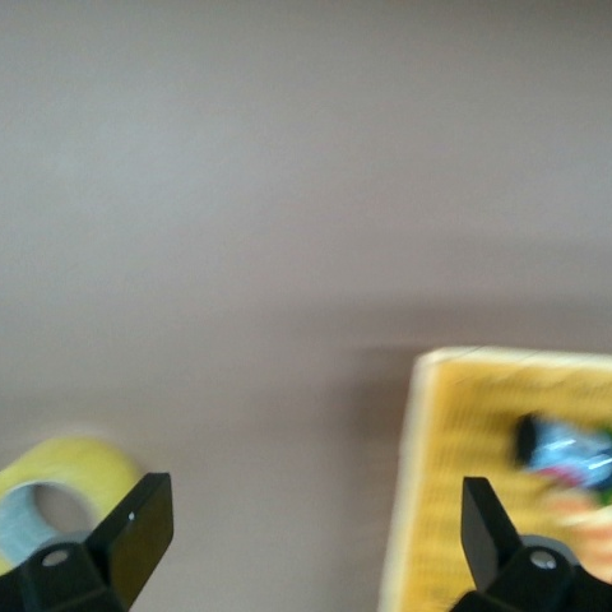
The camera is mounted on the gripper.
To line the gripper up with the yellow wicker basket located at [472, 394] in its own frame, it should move 0.113 m to the right and 0.043 m down.
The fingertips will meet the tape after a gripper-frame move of 0.266 m to the left, 0.143 m down and 0.216 m forward.
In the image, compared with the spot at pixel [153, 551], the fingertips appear higher.
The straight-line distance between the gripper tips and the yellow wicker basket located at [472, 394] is 0.279 m.
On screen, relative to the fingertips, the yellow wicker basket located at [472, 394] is higher.
